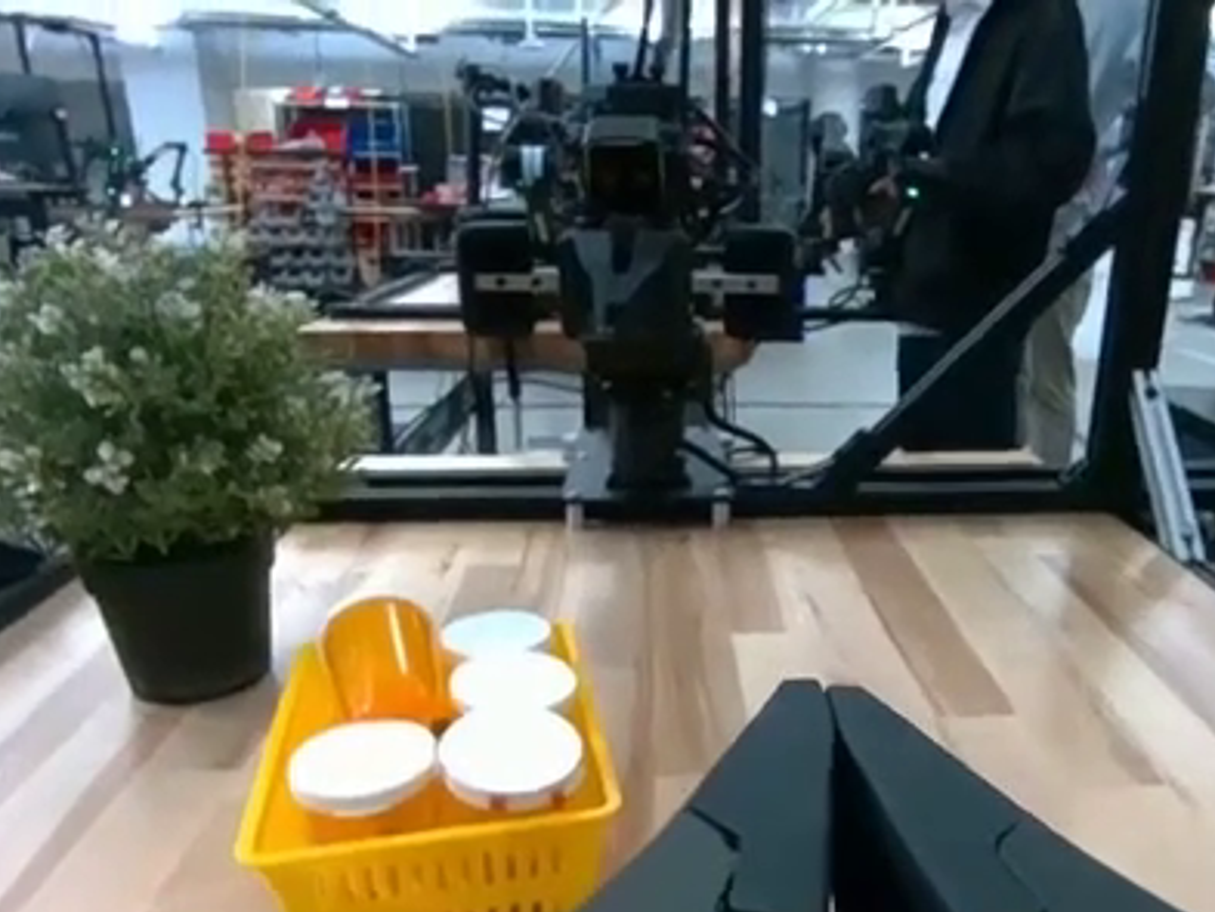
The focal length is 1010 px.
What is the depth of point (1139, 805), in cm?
41.8
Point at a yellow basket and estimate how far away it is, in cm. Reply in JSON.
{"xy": [483, 879], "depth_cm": 31.3}
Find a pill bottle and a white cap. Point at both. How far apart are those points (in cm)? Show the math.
Pill bottle: pixel (520, 681), depth ≈ 36.2 cm
White cap: pixel (360, 768), depth ≈ 31.2 cm
Difference across the image ≈ 4.5 cm
Depth difference = 36.2 - 31.2 = 5.0 cm
Distance = sqrt(difference across the image^2 + depth difference^2) = sqrt(4.5^2 + 5.0^2) = 6.7 cm
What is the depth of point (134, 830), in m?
0.39
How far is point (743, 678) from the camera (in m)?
0.52
